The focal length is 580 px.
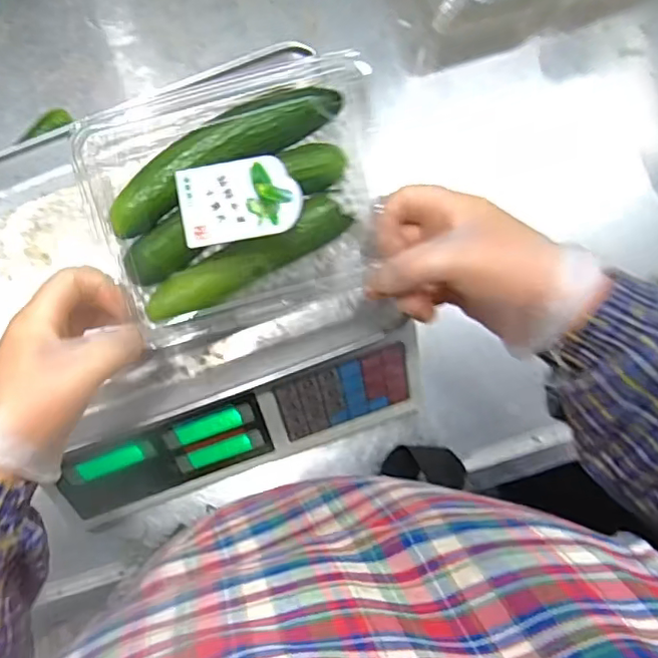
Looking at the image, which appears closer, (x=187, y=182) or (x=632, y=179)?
(x=187, y=182)

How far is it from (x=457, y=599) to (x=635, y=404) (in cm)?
16.4

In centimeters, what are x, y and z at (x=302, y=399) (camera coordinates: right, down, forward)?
(-2.7, 6.0, 48.0)

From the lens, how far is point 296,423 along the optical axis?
0.490 meters

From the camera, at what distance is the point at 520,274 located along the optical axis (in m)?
0.322

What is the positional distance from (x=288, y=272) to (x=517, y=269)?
135 millimetres

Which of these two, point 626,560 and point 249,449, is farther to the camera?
point 249,449

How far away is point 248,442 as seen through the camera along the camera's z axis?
484 millimetres

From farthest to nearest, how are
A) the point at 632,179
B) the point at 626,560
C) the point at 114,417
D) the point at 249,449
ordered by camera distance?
the point at 632,179 → the point at 249,449 → the point at 114,417 → the point at 626,560

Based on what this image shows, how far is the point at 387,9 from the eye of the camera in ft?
2.036

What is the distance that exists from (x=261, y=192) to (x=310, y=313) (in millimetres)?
140

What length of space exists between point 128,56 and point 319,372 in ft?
1.249

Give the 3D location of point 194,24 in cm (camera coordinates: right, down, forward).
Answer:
(-14.2, -30.3, 58.7)

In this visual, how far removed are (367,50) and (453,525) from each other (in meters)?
0.496

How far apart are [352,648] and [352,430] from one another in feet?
1.056

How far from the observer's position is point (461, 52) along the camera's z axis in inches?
24.26

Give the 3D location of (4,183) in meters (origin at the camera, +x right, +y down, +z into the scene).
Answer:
(-0.262, -0.117, 0.432)

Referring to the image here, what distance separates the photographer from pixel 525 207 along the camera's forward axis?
114.9 cm

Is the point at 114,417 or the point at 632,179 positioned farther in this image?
the point at 632,179

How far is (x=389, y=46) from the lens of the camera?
619 millimetres

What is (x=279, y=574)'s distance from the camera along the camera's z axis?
243mm

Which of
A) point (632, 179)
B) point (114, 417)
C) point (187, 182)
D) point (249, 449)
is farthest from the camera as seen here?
point (632, 179)

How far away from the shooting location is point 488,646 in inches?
8.25
